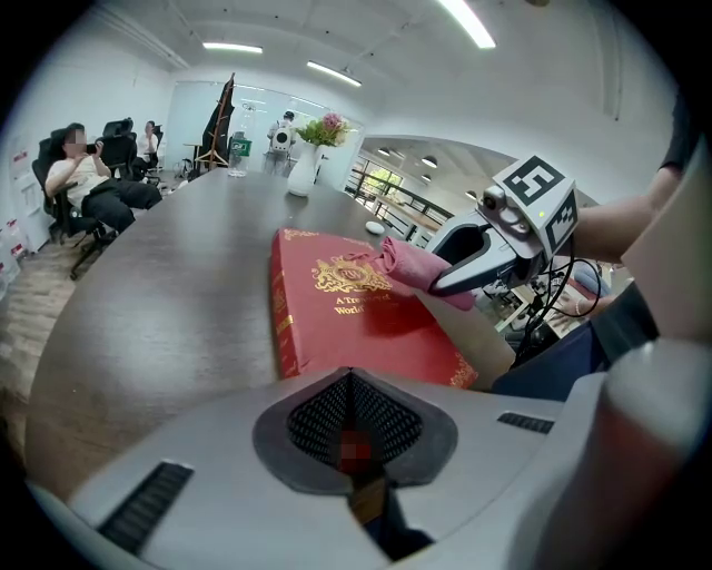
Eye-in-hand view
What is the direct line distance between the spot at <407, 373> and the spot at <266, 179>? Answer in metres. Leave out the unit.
0.93
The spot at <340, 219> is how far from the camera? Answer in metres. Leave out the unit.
0.53
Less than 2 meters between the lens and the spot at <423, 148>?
Nope.
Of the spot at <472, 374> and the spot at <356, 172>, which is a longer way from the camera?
spot at <356, 172>
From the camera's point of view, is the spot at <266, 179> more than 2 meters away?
Nope.
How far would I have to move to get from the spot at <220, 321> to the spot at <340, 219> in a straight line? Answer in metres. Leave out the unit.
0.47
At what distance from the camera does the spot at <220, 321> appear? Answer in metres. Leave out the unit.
0.14
